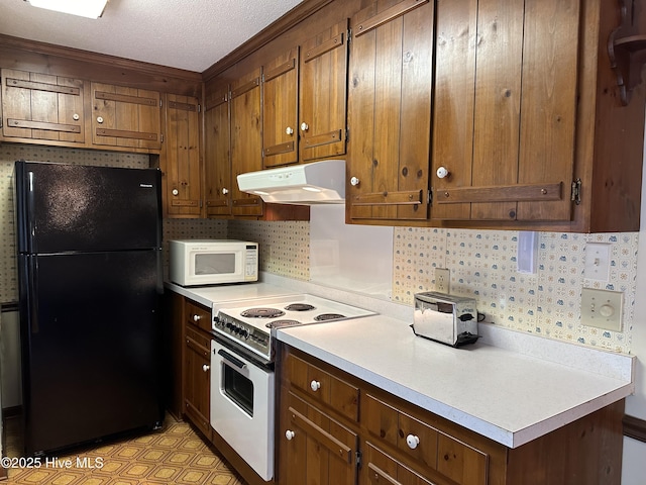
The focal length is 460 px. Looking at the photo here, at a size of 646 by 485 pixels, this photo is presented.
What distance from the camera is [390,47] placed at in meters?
1.78

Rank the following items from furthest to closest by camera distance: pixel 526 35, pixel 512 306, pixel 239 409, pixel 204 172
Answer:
pixel 204 172 → pixel 239 409 → pixel 512 306 → pixel 526 35

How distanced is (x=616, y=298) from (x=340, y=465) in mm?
1074

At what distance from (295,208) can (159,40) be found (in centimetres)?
123

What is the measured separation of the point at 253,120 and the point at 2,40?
145cm

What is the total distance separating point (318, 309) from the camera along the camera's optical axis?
249cm

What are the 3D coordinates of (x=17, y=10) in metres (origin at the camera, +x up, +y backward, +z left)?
(1.12, -2.23, 1.48)

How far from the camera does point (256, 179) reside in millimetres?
2357

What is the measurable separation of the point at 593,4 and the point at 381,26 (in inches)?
32.9

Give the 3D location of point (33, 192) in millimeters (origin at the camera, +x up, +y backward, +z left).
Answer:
(263, -2422, 1522)

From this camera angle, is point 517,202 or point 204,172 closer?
point 517,202

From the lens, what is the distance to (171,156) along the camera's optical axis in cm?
321

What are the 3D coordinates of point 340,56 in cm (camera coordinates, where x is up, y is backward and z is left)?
(82, -204, -8)

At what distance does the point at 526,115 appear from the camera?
132 centimetres

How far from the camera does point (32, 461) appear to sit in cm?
256

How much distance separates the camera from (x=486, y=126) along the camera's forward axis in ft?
4.70

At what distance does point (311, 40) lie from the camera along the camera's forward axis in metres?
2.22

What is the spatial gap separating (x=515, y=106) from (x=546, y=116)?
0.36ft

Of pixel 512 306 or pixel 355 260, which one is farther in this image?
pixel 355 260

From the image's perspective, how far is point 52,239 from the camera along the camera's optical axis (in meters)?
2.49

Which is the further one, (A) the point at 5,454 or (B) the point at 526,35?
(A) the point at 5,454

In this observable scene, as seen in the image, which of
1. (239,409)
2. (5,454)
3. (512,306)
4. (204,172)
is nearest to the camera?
(512,306)

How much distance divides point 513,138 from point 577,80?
22cm
